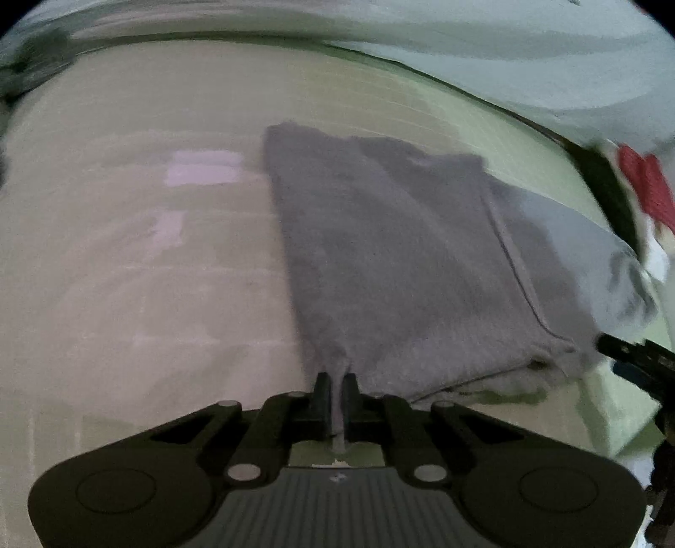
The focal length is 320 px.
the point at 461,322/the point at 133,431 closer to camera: the point at 133,431
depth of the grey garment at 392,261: 21.2 cm
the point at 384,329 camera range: 18.7 cm
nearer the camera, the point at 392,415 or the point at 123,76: the point at 392,415
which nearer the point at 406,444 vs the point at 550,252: the point at 406,444
